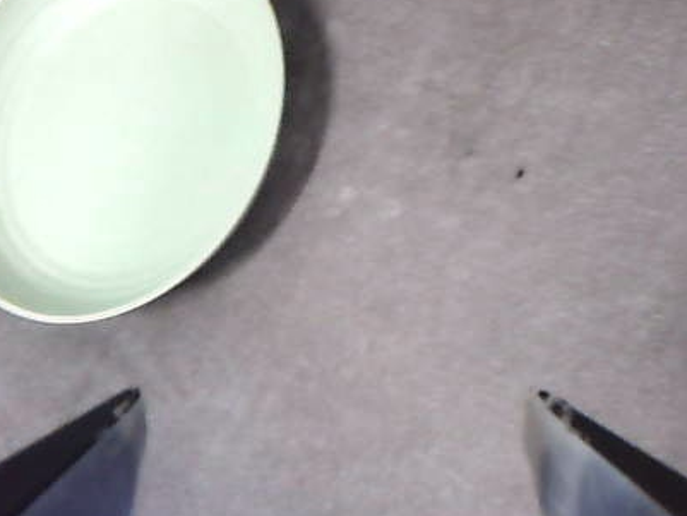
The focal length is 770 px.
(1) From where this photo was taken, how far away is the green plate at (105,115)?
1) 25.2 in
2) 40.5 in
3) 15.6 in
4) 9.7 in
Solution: 3) 15.6 in
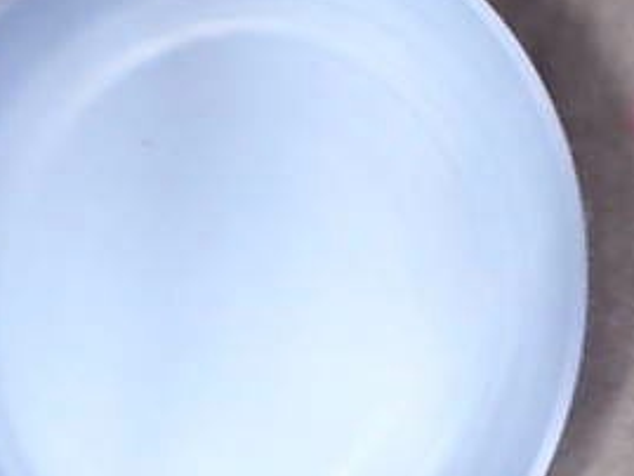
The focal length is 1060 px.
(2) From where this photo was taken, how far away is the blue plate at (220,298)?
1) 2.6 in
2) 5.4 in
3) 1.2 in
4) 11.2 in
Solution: 4) 11.2 in
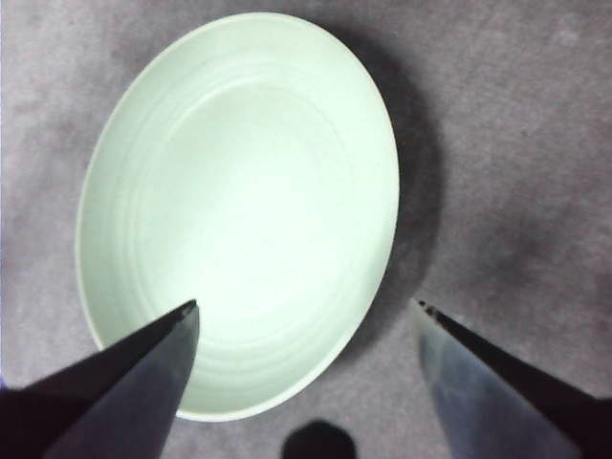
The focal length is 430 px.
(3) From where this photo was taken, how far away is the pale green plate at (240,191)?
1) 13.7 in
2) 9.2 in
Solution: 2) 9.2 in
